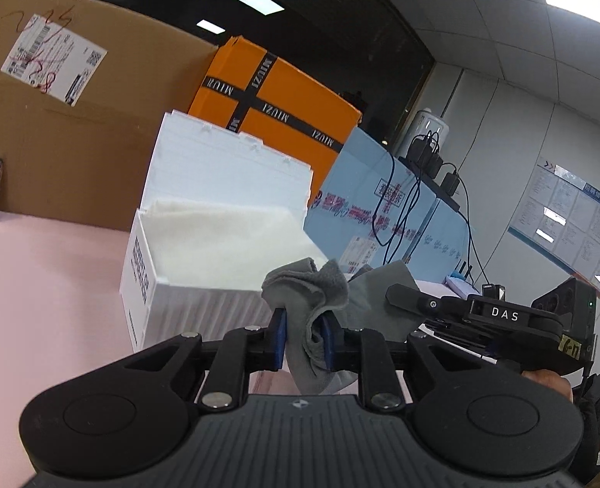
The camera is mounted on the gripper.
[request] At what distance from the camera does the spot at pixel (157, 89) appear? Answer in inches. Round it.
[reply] It's 11 in away.
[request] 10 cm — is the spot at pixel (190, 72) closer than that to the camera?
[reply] No.
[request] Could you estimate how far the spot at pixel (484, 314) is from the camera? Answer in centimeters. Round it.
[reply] Approximately 16 cm.
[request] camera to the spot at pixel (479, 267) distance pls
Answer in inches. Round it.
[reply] Estimated at 88 in.
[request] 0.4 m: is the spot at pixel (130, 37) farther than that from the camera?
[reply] No.
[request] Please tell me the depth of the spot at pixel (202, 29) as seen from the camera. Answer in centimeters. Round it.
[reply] Looks like 262 cm.
